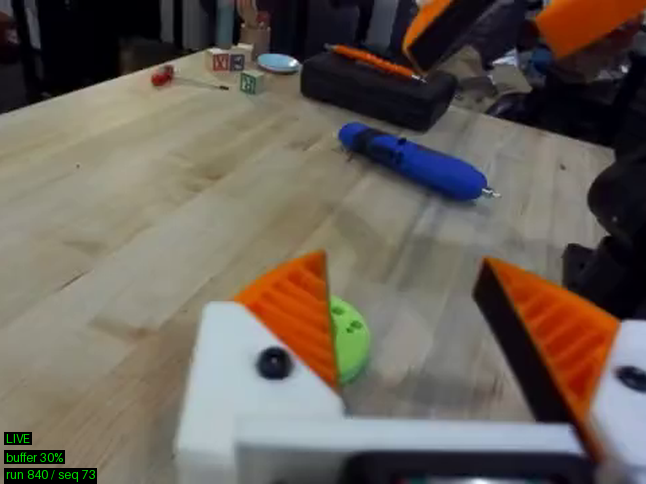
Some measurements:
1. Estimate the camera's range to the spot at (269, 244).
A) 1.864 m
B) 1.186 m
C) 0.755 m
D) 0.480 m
D) 0.480 m
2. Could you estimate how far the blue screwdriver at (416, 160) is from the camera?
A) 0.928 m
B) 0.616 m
B) 0.616 m
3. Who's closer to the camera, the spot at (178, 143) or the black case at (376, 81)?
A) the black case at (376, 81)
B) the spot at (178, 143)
B) the spot at (178, 143)
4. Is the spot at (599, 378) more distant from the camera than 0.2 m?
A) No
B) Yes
A) No
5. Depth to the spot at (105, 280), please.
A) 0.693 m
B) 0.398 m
B) 0.398 m
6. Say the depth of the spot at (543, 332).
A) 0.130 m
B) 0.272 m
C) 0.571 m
A) 0.130 m
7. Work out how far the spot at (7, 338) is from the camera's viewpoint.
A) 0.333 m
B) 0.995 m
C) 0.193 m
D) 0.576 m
A) 0.333 m
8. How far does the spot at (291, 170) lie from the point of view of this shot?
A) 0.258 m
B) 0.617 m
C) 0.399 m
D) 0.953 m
B) 0.617 m
